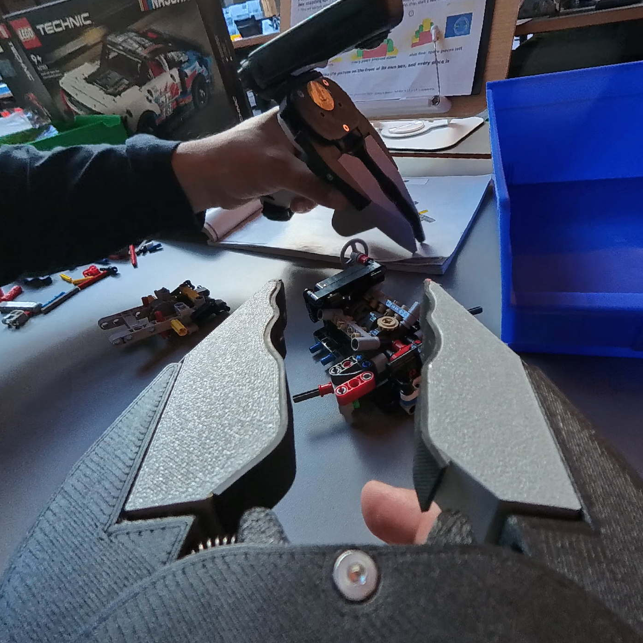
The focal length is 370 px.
(1) Depth to the booklet at (453, 206), please.
Solution: 376 mm
(2) Estimate how far the booklet at (453, 206) lies from the product box at (112, 57) in the physical scene.
Solution: 677 mm
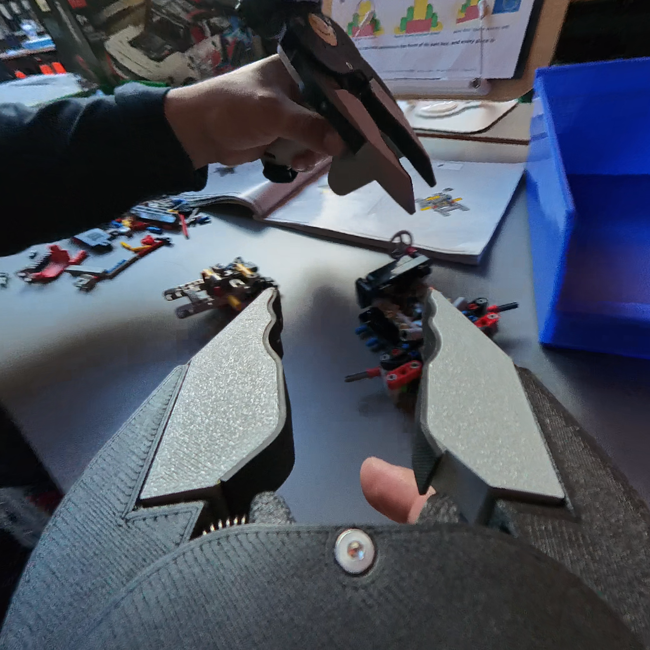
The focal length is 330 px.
(3) Depth to the black-and-red model at (390, 278), please.
Solution: 220 mm
(4) Estimate how far the black-and-red model at (390, 278) lies from the small grey-and-yellow assembly at (219, 287) in the physical scene.
Solution: 152 mm
